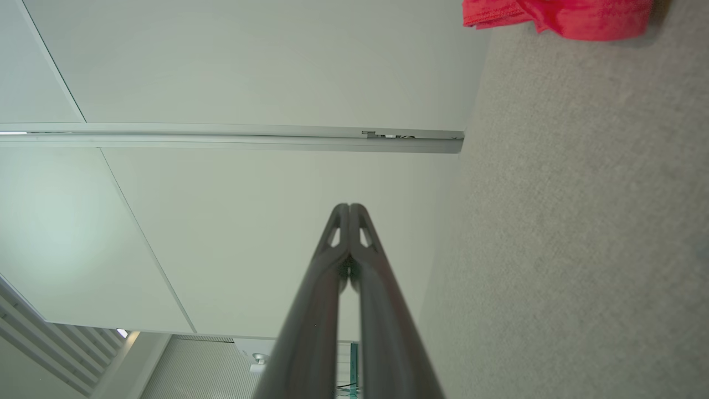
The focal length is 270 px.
**Question:** What depth does the camera see the red cloth @ (553, 16) at? Round it. Use a full sentence.
**Answer:** Relative to the camera, the red cloth @ (553, 16) sits at a depth of 15 centimeters.

**Question:** How far would I have to move to get from the spot at (298, 83) to the red cloth @ (553, 16) in a straight line? Round it. Use a full sentence.
**Answer:** The straight-line distance between the spot at (298, 83) and the red cloth @ (553, 16) is 59 centimeters.

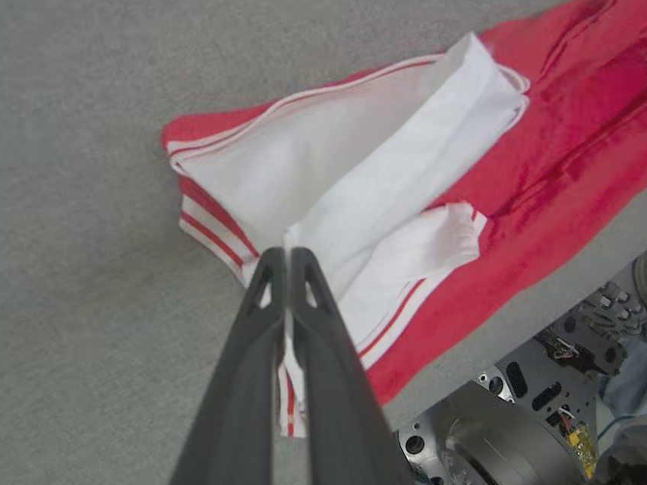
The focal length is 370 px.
**Question:** What depth does the camera see the spot at (538, 463) at? Round it. Use a full sentence.
**Answer:** Relative to the camera, the spot at (538, 463) sits at a depth of 43 centimeters.

**Question:** How far would I have to move to get from the spot at (413, 303) to the spot at (521, 429) in a straight line? Round it. Use a full sentence.
**Answer:** The straight-line distance between the spot at (413, 303) and the spot at (521, 429) is 34 centimeters.

